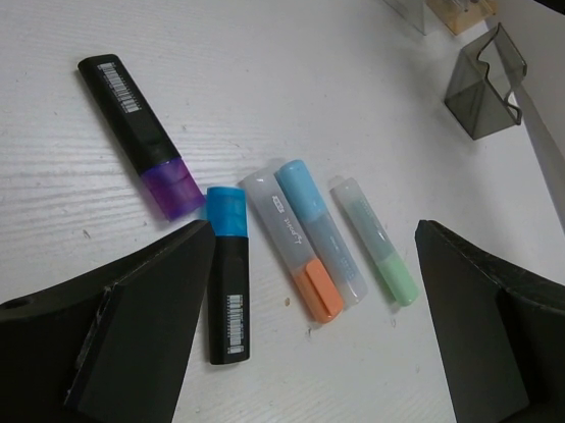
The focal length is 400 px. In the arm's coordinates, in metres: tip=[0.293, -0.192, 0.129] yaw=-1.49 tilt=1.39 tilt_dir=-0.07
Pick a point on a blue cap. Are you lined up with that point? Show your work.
Blue cap: pixel (225, 201)
Going straight down, the gripper lands at: (187, 281)
Error right in the picture ≈ 0.011 m
Error up in the picture ≈ 0.048 m
Picture right, in the arm's axes = (cos(yaw), sin(yaw)) = (cos(-1.49), sin(-1.49)) = (0.081, -0.997)
Picture up, in the arm's axes = (-sin(yaw), cos(yaw)) = (0.997, 0.081)
Move = error right × picture right + error up × picture up = 0.011 × (0.081, -0.997) + 0.048 × (0.997, 0.081) = (0.049, -0.007) m
Target = tip + move = (0.293, -0.192) + (0.049, -0.007) = (0.342, -0.199) m
Distance to move = √(0.049² + (-0.007)²) = 0.049 m
Lined up (within 0.02 m)? 0.049 ≥ 0.02, so no
